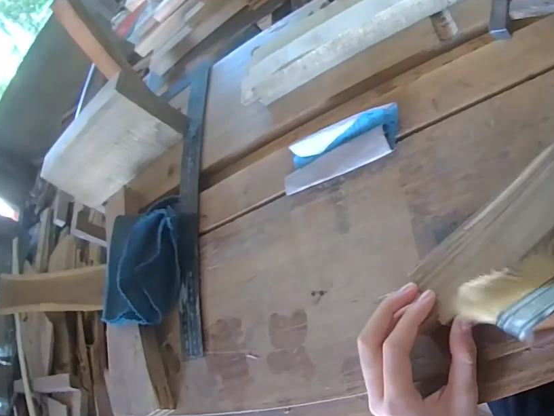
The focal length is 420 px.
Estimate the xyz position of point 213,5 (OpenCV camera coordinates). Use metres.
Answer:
(-0.157, -0.405, 0.795)

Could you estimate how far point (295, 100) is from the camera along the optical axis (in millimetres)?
467

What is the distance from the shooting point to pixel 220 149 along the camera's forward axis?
52.9 centimetres

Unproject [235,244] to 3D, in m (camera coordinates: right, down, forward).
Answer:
(-0.046, 0.040, 0.451)

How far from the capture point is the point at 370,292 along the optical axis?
1.090 feet

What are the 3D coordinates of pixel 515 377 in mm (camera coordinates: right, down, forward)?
(159, 131, 248)

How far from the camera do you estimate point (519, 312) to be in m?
0.206

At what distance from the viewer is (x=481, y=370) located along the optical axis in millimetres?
265

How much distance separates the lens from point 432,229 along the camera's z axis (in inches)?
12.27

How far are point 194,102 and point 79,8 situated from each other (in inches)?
92.63

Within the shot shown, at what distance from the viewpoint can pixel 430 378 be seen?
291 millimetres

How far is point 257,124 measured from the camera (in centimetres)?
49.8

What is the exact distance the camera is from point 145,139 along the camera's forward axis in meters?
0.593
